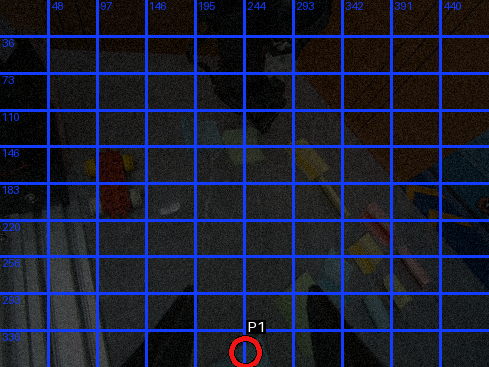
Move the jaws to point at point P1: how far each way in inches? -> left: 0.4 inches, down: 8.4 inches
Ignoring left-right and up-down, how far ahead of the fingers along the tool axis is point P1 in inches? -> 3.1 inches
